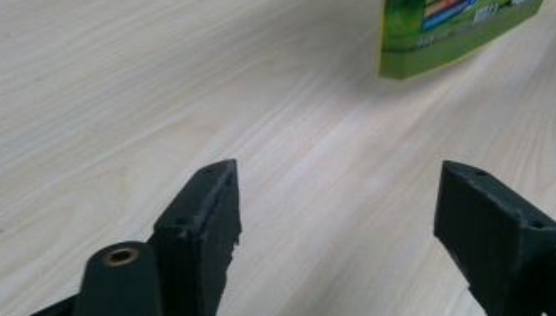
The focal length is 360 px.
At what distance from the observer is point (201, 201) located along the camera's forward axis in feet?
0.259

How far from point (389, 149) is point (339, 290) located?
0.092m

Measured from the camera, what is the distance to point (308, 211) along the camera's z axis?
18.5 centimetres

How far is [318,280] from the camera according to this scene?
0.164 meters

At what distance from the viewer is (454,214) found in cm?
9.1

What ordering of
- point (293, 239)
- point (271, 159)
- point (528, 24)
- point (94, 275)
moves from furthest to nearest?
point (528, 24) → point (271, 159) → point (293, 239) → point (94, 275)

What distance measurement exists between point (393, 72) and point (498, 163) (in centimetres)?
8.5

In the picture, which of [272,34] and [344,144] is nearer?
[344,144]

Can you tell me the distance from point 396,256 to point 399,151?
68 mm

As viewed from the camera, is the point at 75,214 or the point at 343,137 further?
the point at 343,137

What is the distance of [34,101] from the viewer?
22.2 centimetres

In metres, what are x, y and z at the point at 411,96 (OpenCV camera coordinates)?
(0.092, -0.043, 0.243)

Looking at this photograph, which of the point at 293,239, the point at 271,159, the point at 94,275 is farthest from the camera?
the point at 271,159

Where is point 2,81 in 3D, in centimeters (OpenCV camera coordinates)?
(-16.4, -4.6, 23.0)

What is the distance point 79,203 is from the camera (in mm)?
183

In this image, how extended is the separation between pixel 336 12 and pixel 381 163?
0.512ft

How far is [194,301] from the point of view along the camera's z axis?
71mm

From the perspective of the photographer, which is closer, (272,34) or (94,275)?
(94,275)

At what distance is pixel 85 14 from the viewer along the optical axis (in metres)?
0.276

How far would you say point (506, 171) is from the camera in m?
0.207

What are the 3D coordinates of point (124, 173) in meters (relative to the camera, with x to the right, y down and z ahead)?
(-0.079, 0.008, 0.195)

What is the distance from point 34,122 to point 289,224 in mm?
153

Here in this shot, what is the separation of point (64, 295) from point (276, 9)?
0.244 metres
